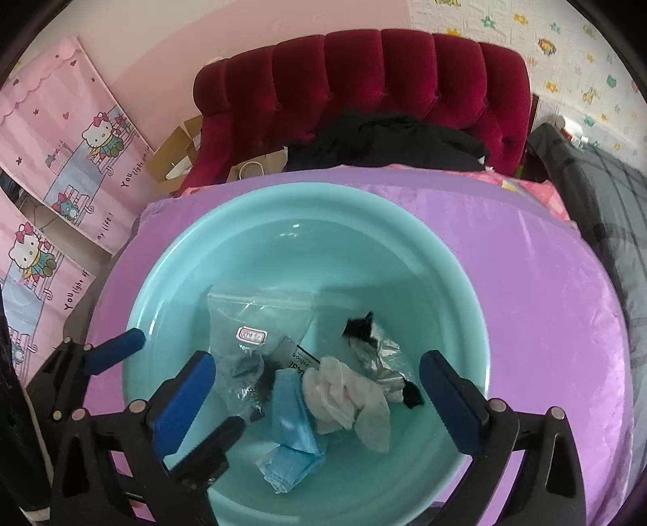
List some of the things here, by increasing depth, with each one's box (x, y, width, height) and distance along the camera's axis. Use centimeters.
blue face mask: [257, 369, 68, 124]; 16.9 cm
crumpled silver foil wrapper: [343, 312, 80, 96]; 17.8 cm
clear plastic zip bag: [207, 286, 108, 137]; 19.3 cm
light blue plastic basin: [123, 182, 366, 344]; 19.7 cm
black cloth: [283, 113, 206, 59]; 55.1 cm
cardboard box: [145, 127, 48, 56]; 92.0 cm

